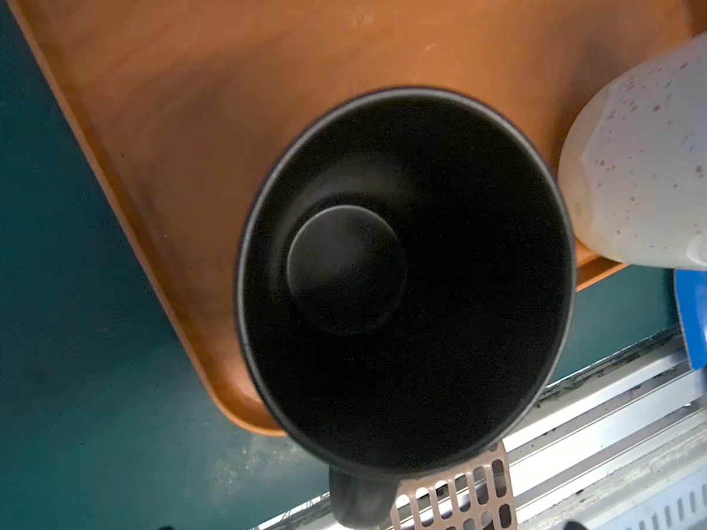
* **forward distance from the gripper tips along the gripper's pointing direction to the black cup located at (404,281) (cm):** 11
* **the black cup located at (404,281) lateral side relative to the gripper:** right
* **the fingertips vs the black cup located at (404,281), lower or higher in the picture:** lower
